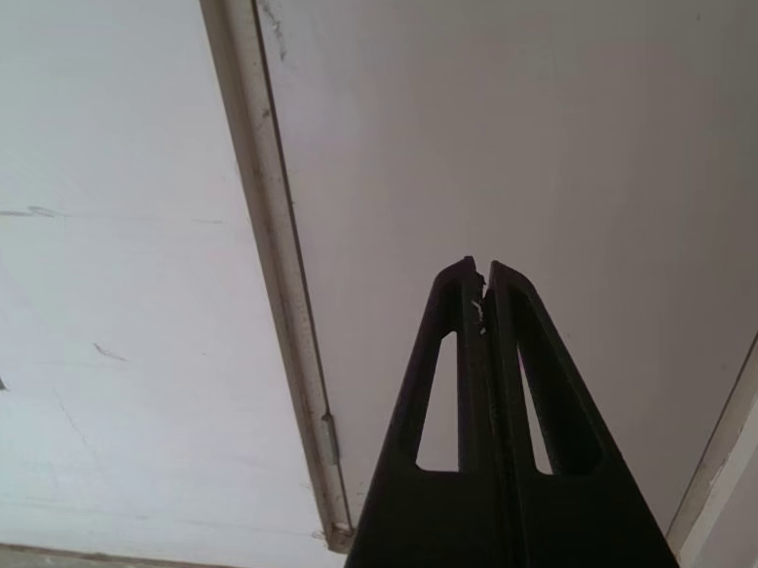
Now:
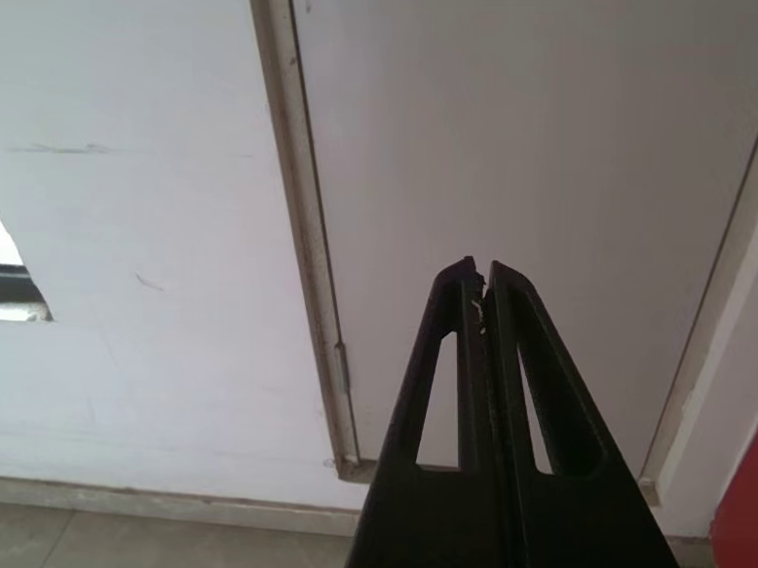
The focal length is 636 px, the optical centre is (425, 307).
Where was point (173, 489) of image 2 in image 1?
[149, 555]
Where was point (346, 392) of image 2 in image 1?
[335, 462]
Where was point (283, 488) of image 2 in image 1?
[267, 557]
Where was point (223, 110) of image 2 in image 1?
[184, 170]
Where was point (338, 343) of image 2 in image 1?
[326, 414]
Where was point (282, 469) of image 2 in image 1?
[266, 538]
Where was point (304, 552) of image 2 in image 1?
out of view
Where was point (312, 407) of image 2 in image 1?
[297, 480]
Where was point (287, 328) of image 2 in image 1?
[267, 401]
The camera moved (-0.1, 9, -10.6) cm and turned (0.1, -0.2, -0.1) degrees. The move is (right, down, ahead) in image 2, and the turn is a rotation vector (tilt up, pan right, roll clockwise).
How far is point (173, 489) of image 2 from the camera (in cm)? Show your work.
In image 1: (149, 555)
Lens distortion: small
With the camera's turn undone = (149, 555) rotated by (-0.1, 0.2, 0.1) degrees = (151, 555)
Shift in y = 555 − 489 = 66 px
Pixels from centre = 555 − 307 = 248 px
Depth = (focal length × move down − pixels from centre × move ahead) ÷ shift = (636 × 9 − 248 × (-10.6)) ÷ 66 = (5724 − (-2628.8)) ÷ 66 = 8352.8 ÷ 66 = 126.6 cm
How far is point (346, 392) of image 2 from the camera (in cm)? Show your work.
In image 1: (335, 462)
Lens distortion: small
With the camera's turn undone = (335, 462) rotated by (-0.1, 0.2, 0.1) degrees = (337, 463)
Shift in y = 463 − 392 = 71 px
Pixels from centre = 463 − 307 = 156 px
Depth = (focal length × move down − pixels from centre × move ahead) ÷ shift = (636 × 9 − 156 × (-10.6)) ÷ 71 = (5724 − (-1653.6)) ÷ 71 = 7377.6 ÷ 71 = 103.9 cm
